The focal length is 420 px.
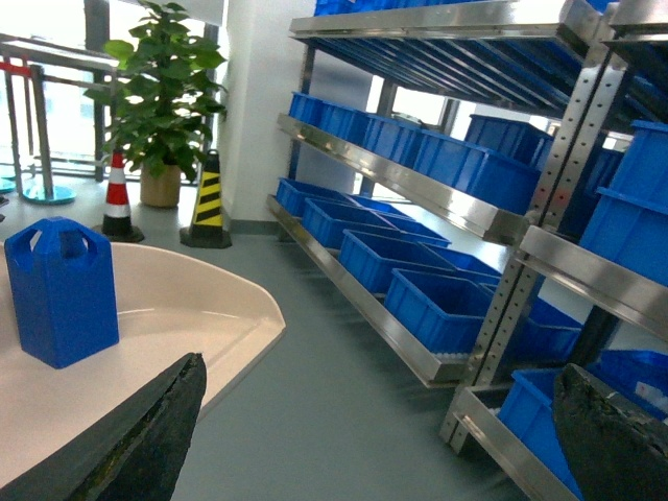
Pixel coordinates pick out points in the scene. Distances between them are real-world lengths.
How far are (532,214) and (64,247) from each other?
49.06 inches

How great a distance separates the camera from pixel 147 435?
0.243 ft

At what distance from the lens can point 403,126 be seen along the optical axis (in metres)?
1.67

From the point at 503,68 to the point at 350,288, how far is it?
1.11 m

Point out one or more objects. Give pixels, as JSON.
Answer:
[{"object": "potted plant", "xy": [162, 94]}, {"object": "grey floor", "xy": [314, 419]}]

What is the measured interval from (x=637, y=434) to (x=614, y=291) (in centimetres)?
102.9

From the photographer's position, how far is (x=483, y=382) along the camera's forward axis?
141.5 centimetres

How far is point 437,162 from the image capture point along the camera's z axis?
1463 millimetres

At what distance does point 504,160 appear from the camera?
50.14 inches

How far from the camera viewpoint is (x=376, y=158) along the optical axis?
1758 mm

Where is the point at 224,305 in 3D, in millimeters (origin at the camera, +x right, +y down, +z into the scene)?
(-95, 38, 343)

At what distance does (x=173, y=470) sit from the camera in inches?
3.58

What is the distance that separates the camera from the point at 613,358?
149.1 centimetres

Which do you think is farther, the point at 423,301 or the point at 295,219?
the point at 295,219

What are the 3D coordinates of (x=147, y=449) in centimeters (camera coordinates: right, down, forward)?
(-3.5, 3.4, 7.5)

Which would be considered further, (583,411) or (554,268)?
(554,268)

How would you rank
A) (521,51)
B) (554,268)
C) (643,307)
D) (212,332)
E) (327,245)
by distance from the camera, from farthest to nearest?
(327,245) → (521,51) → (554,268) → (643,307) → (212,332)

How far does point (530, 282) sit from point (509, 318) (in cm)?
14.4
